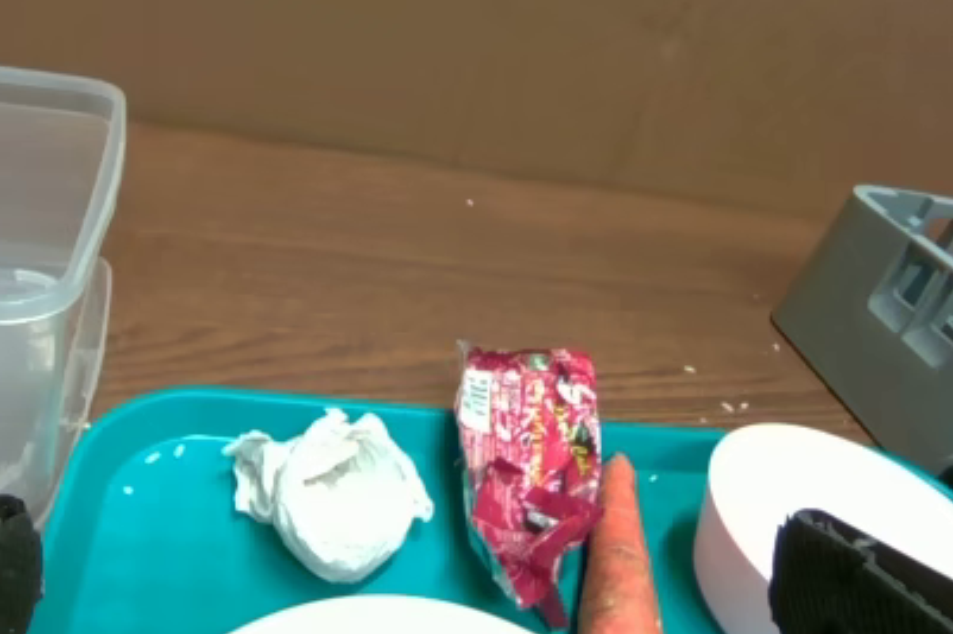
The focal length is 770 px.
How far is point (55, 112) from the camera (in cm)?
35.2
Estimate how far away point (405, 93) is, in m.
0.614
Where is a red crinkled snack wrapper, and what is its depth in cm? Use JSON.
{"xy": [526, 407], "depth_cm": 34.3}
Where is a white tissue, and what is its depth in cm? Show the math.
Position in the image: (329, 483)
Edges: (287, 442), (392, 552)
Size in pixels = sqrt((392 - 287)**2 + (552 - 442)**2) = 152 px
Actual size ~ 5.5 cm
Depth = focal length * actual size / size in pixels = 770 * 5.5 / 152 = 27.9 cm
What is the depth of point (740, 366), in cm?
47.8
